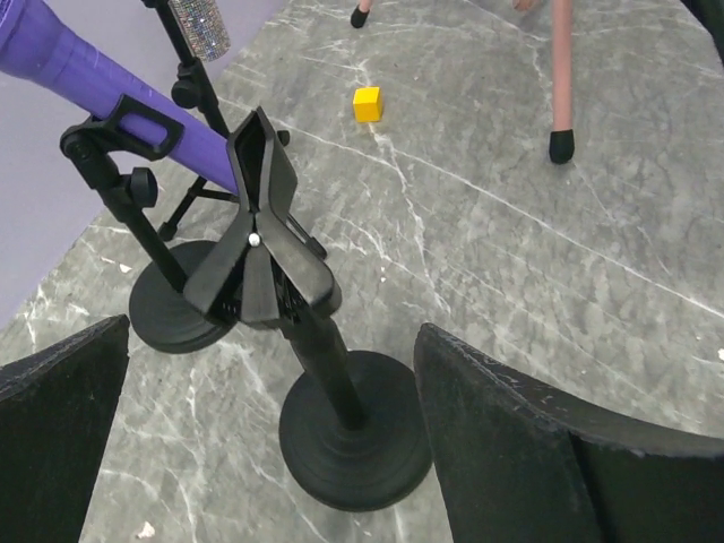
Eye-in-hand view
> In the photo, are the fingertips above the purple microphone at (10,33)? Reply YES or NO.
NO
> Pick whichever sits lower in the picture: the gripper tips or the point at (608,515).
the point at (608,515)
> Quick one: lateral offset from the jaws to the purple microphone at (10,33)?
0.133m to the left
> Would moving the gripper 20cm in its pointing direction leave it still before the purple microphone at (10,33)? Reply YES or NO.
NO
